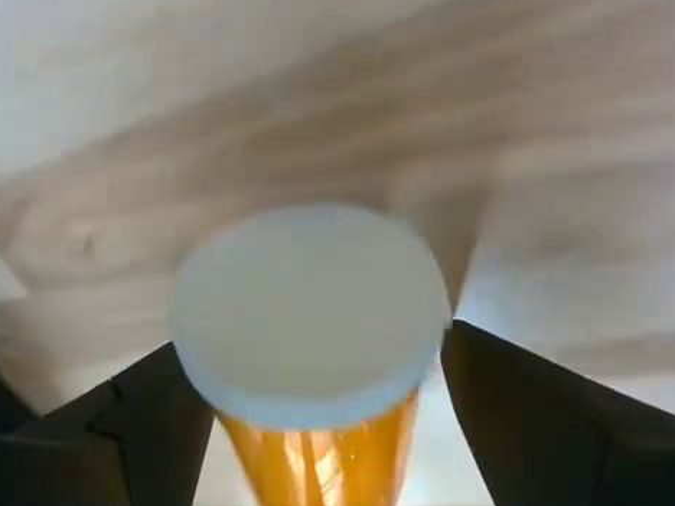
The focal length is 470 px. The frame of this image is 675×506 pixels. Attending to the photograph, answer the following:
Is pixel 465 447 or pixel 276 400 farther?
pixel 465 447

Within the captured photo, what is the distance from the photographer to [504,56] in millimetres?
83

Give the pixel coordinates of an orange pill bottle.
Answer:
(313,441)

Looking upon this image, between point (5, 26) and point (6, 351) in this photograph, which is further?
point (6, 351)

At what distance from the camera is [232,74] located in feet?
0.280

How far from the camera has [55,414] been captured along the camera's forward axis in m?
0.060

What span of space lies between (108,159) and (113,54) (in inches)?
0.91

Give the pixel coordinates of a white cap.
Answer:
(309, 314)

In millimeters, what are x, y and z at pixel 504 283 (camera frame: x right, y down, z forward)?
(39, 7, 116)

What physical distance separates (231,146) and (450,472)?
0.146 metres

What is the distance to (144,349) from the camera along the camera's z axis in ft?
0.451

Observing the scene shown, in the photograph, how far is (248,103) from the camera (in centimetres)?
8.9

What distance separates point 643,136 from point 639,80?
0.011 meters

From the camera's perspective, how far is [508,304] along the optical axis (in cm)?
12.0

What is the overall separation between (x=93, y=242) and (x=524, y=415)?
102mm

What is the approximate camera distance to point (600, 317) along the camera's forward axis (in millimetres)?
122

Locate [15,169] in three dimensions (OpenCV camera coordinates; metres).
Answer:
(-0.073, -0.019, 0.099)

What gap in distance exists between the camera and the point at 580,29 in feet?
0.263
